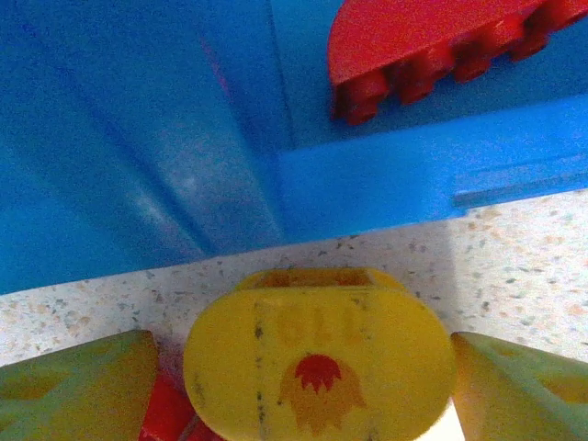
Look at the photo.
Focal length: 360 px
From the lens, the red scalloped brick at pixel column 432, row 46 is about 7.7 centimetres away.
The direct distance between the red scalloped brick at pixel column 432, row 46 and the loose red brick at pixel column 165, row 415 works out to 12.0 centimetres.
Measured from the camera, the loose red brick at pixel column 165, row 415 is 10.4 centimetres away.
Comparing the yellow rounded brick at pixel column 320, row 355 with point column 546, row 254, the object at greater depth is point column 546, row 254.
